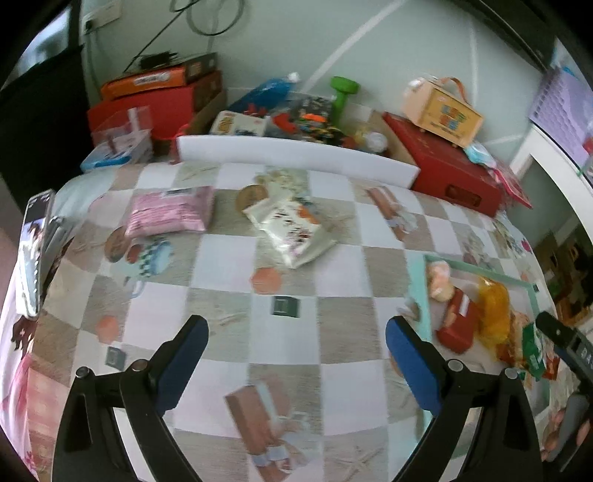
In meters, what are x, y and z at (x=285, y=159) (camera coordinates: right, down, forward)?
(-0.015, -0.148, 0.329)

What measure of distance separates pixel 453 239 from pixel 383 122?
348mm

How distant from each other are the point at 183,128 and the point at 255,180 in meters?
0.190

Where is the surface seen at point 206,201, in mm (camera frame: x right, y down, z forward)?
(-99, -60, 236)

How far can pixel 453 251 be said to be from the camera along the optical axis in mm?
289

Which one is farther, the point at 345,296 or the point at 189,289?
the point at 345,296

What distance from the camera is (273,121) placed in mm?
432

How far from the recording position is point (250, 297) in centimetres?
20.8

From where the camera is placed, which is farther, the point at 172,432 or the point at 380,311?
the point at 380,311

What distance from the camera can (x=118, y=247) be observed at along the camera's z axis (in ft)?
0.682

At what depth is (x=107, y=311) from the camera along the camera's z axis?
0.549 ft

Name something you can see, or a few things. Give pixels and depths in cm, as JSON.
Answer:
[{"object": "checkered tablecloth", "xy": [230, 274], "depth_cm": 21.7}]

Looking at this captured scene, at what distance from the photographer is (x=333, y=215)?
0.916ft

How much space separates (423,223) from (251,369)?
0.988 ft

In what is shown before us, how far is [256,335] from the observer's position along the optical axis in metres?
0.189

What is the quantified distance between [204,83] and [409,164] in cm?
45.1

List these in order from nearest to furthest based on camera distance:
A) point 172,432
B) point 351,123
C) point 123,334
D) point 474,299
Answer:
point 172,432 < point 123,334 < point 474,299 < point 351,123

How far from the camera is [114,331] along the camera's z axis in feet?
0.524
